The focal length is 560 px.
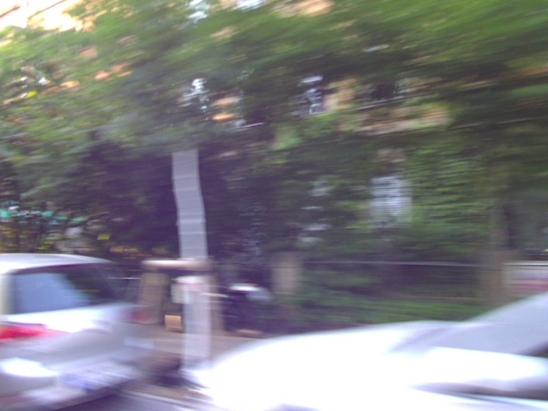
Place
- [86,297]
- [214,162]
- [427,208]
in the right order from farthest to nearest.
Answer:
[427,208], [214,162], [86,297]

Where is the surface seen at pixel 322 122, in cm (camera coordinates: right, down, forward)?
(76, -133, 966)

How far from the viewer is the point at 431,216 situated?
1433cm

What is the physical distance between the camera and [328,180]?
9458 millimetres

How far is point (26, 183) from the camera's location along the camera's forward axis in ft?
39.8

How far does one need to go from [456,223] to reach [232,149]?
694 cm

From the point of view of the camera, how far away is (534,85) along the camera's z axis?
661 cm

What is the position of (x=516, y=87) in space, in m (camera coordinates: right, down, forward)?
(2.52, -1.20, 6.55)

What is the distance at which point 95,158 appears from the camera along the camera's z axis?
9.18m

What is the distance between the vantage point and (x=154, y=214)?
477 inches

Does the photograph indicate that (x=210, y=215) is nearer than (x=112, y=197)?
Yes

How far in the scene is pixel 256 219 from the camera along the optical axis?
952 cm

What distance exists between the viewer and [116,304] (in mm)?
4548

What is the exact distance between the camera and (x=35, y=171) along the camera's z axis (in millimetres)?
11222

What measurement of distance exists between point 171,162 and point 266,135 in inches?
96.0

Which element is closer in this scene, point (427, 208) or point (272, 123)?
point (272, 123)

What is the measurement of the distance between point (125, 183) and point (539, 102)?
6261 mm

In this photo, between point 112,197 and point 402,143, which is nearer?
point 402,143

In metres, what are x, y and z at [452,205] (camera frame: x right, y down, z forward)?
(4.10, 0.04, 14.11)

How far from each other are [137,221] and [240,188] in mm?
2257

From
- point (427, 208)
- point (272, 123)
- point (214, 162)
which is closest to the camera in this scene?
point (272, 123)

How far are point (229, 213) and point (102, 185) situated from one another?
2.56 metres

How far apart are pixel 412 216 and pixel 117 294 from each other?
33.8 feet
